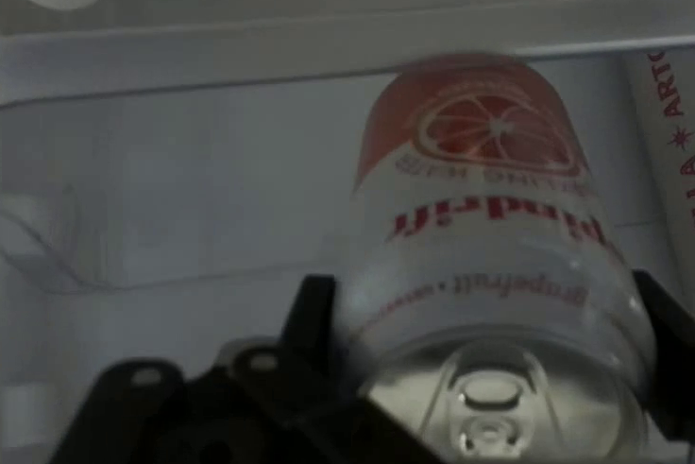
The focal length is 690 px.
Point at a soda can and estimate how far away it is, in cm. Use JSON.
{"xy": [489, 250], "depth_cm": 13.3}
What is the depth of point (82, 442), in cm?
9.8
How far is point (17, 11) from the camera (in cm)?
21.5
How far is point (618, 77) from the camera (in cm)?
31.4
